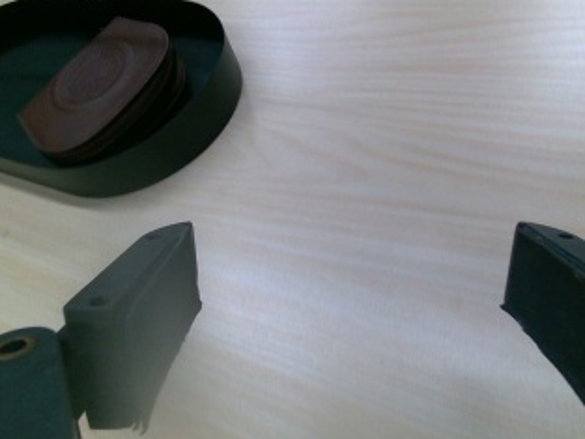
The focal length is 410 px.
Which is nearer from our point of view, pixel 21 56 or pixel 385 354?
pixel 385 354

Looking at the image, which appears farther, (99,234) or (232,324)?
(99,234)

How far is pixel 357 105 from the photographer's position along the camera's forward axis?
23.5cm

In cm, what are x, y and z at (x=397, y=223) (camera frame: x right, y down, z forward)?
(5.0, 0.2, 19.0)

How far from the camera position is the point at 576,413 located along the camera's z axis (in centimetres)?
13.4

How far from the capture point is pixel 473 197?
0.608ft

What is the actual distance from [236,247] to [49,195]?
0.464 ft

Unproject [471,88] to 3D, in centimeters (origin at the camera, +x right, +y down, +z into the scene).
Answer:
(10.0, -7.3, 21.9)

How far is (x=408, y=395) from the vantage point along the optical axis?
15.1 centimetres

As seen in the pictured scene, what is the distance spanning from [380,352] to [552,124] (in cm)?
14.2

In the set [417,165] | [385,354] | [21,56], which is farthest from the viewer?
[21,56]

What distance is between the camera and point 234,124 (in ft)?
0.836

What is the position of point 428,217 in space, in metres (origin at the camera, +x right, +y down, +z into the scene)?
(0.064, -0.001, 0.187)

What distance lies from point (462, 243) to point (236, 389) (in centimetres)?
11.5

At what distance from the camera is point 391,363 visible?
0.158m

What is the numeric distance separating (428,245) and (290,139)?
102 millimetres

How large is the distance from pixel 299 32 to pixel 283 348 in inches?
8.59

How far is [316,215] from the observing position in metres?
0.204

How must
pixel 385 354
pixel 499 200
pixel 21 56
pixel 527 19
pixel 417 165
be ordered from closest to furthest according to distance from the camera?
pixel 385 354
pixel 499 200
pixel 417 165
pixel 527 19
pixel 21 56

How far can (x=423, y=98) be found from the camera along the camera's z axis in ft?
0.738

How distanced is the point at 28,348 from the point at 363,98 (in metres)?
0.213

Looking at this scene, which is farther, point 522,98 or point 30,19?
point 30,19

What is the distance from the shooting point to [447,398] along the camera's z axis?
14.7 cm
